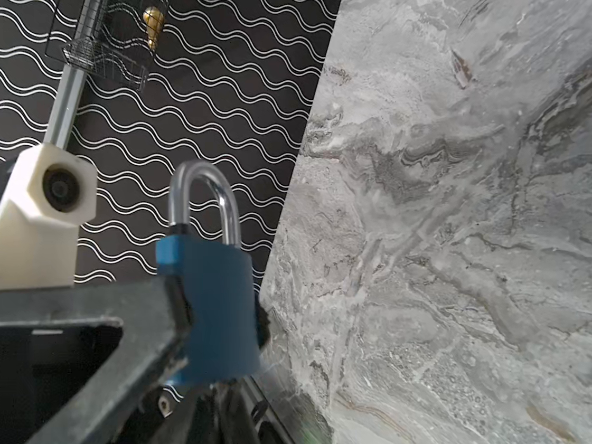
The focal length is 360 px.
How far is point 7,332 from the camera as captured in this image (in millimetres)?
90

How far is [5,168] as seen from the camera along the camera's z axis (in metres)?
0.141

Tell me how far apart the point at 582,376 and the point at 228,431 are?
244 mm

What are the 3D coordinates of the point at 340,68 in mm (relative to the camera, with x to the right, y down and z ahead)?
(64, -226, 580)

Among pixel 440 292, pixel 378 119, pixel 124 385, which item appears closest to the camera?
pixel 124 385

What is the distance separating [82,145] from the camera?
0.513 m

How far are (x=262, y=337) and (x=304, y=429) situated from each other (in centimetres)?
37.0

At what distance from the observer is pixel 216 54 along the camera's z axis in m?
0.611

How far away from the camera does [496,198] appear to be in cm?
31.4

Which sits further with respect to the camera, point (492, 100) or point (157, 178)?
point (157, 178)

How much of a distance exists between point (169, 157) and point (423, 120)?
1.293 feet

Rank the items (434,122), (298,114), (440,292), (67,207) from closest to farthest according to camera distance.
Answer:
(67,207)
(440,292)
(434,122)
(298,114)

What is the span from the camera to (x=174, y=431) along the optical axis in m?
0.117

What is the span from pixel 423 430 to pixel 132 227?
47.5 cm

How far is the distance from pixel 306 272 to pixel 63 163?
39.9 centimetres

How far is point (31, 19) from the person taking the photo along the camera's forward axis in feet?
1.511

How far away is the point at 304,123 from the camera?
2.319 feet

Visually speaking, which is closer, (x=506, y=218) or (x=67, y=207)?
(x=67, y=207)

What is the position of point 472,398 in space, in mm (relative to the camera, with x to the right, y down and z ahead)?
(120, 118, 289)

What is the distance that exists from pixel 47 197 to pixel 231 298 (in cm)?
10.2

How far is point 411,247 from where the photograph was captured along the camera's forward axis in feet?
1.213

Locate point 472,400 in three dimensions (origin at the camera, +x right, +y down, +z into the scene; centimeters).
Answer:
(12.0, 11.9, 28.9)
